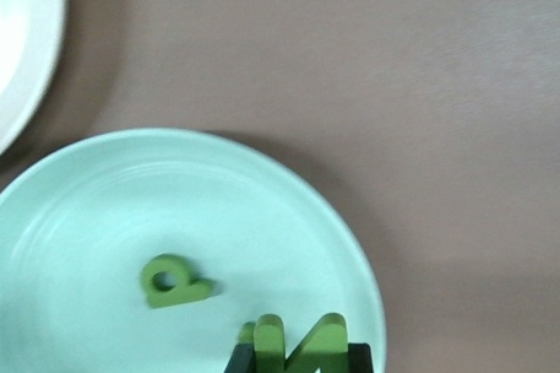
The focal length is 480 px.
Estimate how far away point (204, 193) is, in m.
0.23
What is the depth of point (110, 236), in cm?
23.2
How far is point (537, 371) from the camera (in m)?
0.25
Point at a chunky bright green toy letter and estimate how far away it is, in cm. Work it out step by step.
Pixel: (168, 281)
Endpoints: (171, 254), (180, 303)
Size in the image = √((180 − 171)² + (303 − 254)²) = 50 px
Actual size ≈ 2.4 cm
Distance = focal length × actual size / size in the image = 480 × 2.4 / 50 = 23.0 cm
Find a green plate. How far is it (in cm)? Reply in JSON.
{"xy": [63, 345], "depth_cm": 24.1}
